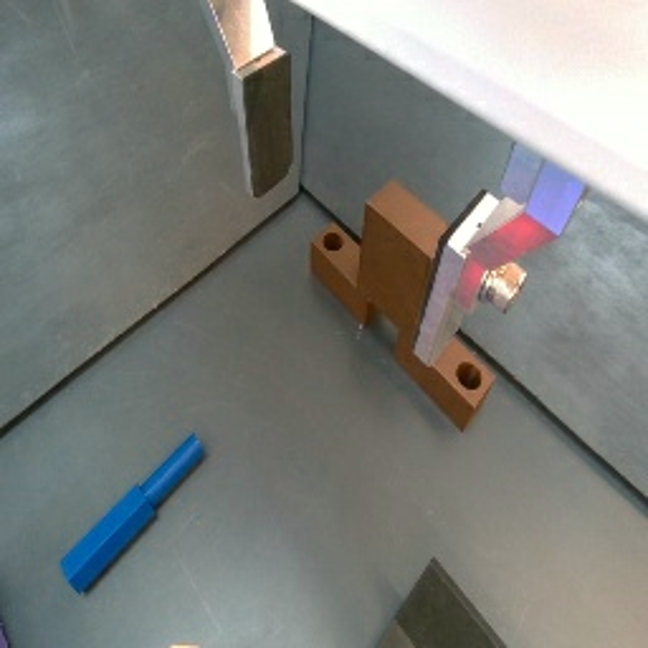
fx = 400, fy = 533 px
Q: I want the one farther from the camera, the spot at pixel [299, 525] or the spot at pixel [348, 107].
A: The spot at pixel [348, 107].
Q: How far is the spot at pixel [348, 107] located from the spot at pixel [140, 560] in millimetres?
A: 358 mm.
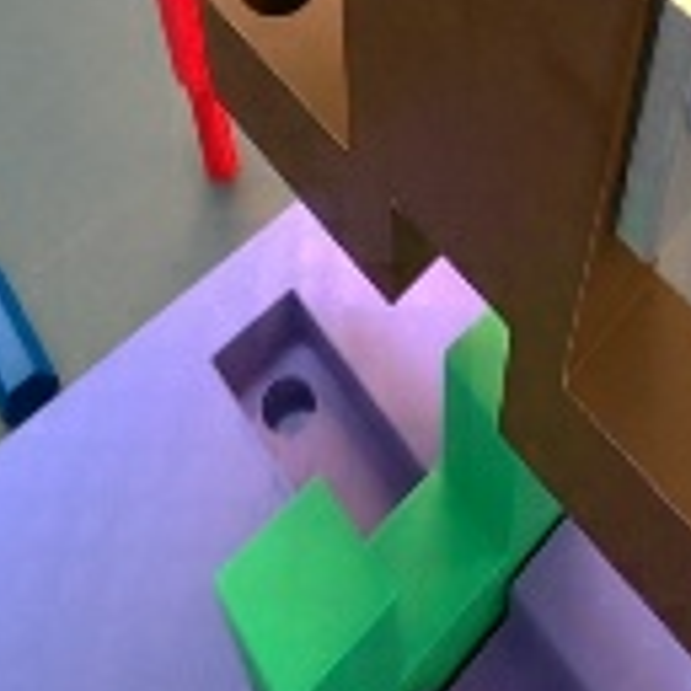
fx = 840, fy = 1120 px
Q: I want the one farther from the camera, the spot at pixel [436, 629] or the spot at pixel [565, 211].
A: The spot at pixel [436, 629].
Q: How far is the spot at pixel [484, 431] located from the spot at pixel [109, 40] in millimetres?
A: 306 mm.
